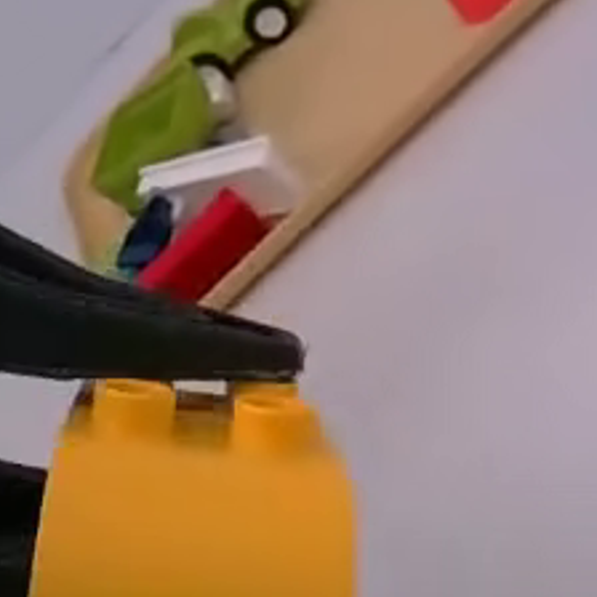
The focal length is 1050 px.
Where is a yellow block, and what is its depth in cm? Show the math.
Location: (198, 513)
Edge pixels: (43, 512), (354, 545)
Size in the image = √((354 - 43)² + (545 - 512)²) = 313 px
True size ≈ 3.3 cm
Depth = focal length × true size / size in the image = 1050 × 3.3 / 313 = 11.1 cm
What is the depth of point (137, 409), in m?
0.120
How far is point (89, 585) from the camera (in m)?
0.109
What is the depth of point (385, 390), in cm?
38.2
